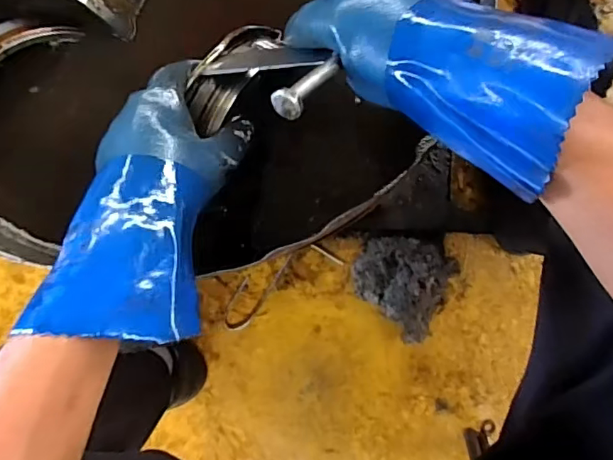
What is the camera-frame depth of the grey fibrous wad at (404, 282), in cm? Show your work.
Edge pixels: (350, 271), (458, 271)
Physical size parallel to the image plane ≈ 16.8 cm
Size in pixels = 458 − 350 = 108 px
Focal length ≈ 520 px
Depth = focal length × physical size ÷ size in pixels = 520 × 16.8 ÷ 108 = 80.9 cm
